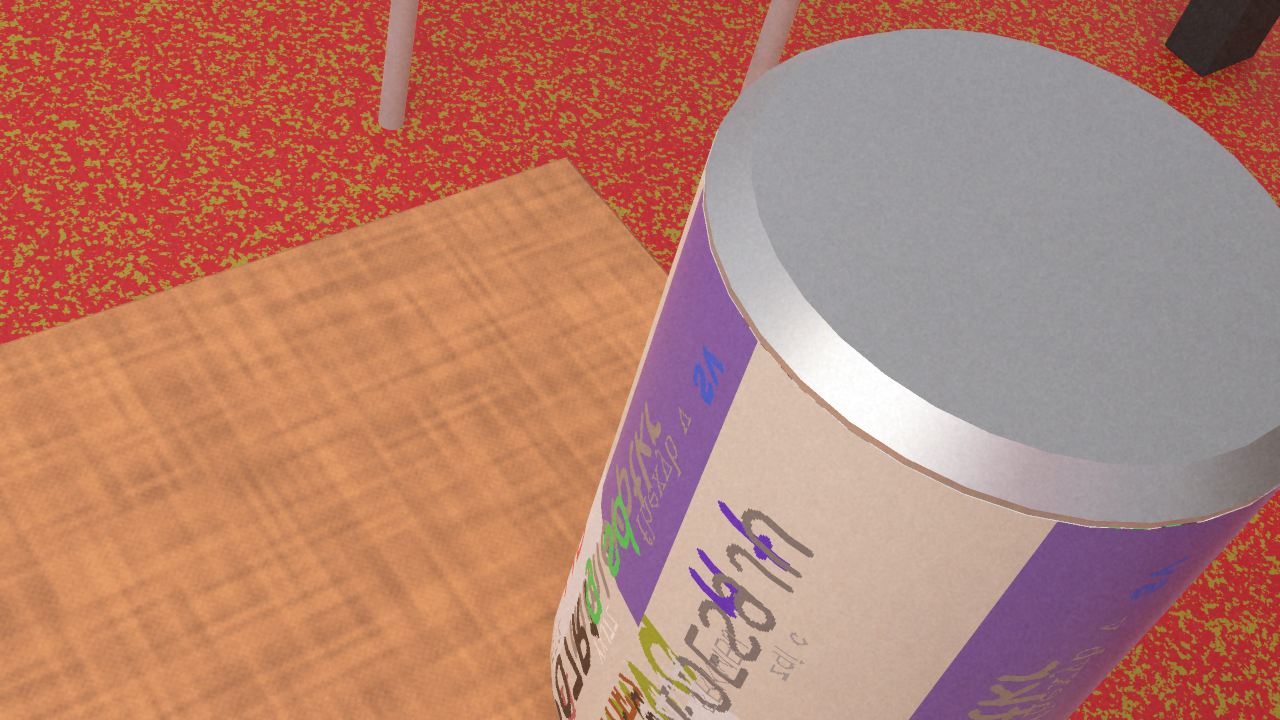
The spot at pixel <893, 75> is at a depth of 17.9 cm.
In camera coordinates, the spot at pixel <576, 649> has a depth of 22.1 cm.
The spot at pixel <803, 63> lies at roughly 17.7 cm from the camera.
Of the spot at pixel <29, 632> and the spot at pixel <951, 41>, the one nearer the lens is the spot at pixel <951, 41>.
